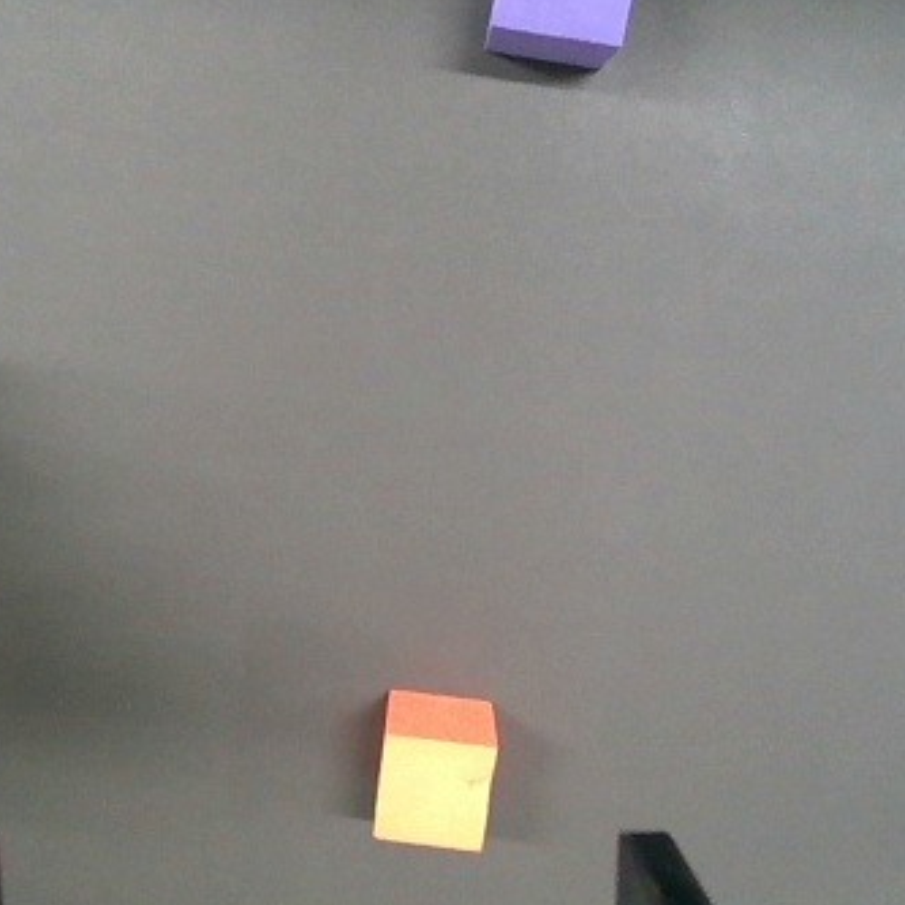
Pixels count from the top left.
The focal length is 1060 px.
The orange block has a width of 6 centimetres.
